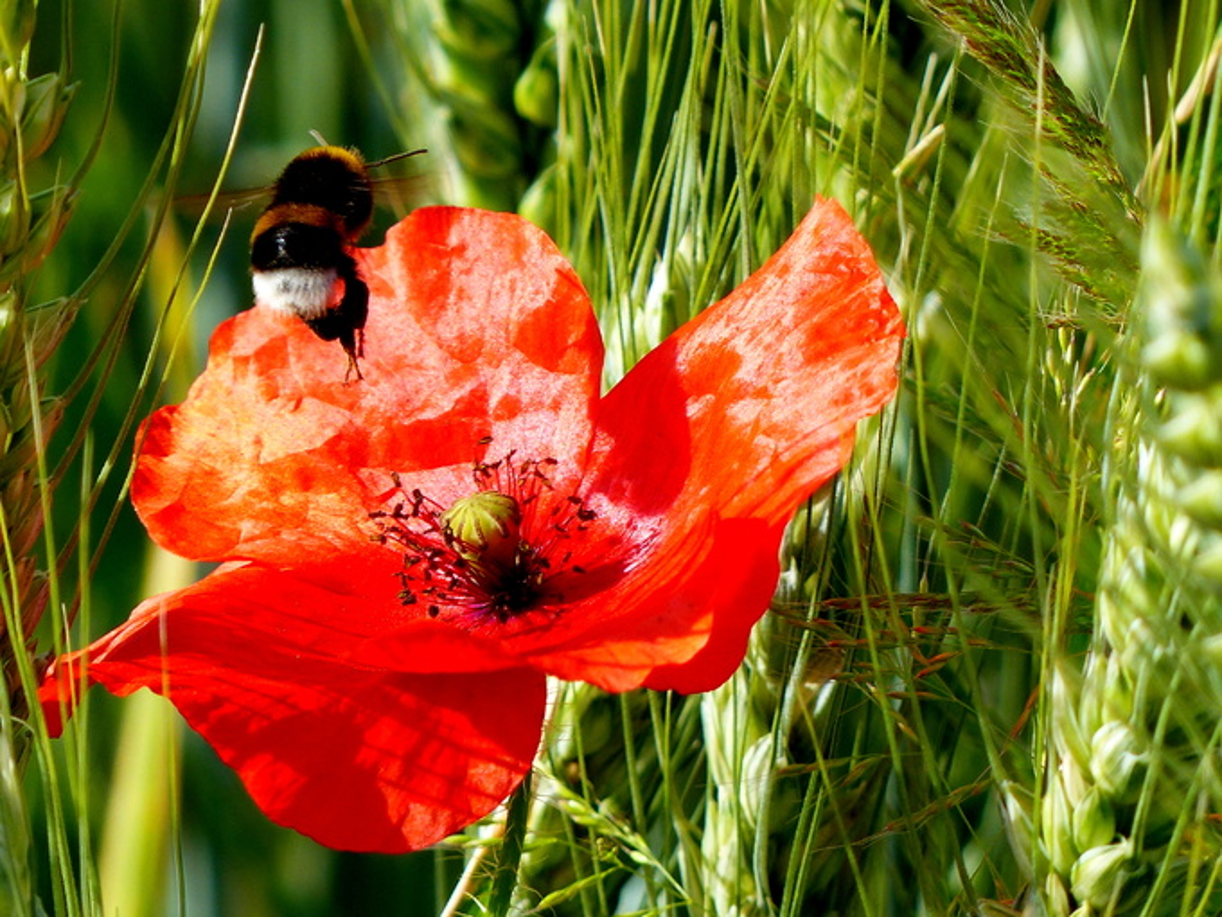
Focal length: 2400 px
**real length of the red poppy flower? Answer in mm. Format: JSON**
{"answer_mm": 74}

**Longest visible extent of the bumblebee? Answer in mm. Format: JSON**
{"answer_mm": 21}

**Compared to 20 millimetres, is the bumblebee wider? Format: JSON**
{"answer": false}

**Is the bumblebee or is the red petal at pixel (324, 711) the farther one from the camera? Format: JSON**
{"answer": "bumblebee"}

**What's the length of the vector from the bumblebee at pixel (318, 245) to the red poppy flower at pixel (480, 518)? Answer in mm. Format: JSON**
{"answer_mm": 28}

